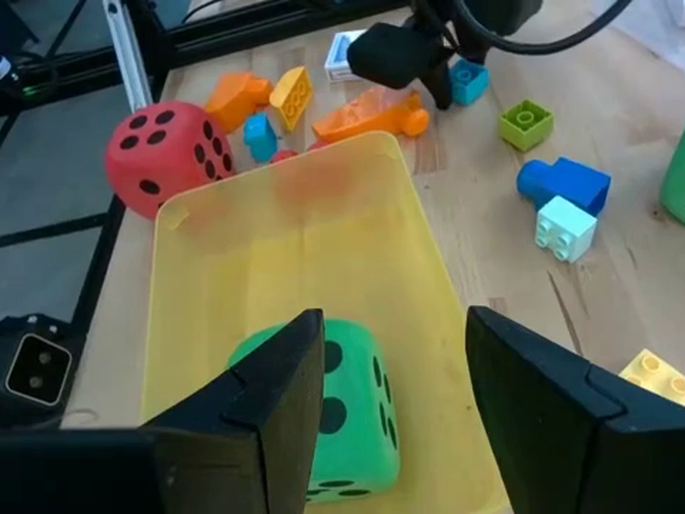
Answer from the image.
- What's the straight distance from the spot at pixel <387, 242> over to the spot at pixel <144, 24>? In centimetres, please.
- about 43.3 centimetres
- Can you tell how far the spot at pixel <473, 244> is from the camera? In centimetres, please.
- about 34.3 centimetres
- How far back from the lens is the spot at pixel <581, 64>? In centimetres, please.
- about 42.2 centimetres
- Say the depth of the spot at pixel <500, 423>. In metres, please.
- about 0.094 metres
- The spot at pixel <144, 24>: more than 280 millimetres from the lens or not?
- yes
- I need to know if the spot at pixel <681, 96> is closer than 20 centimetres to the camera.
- no
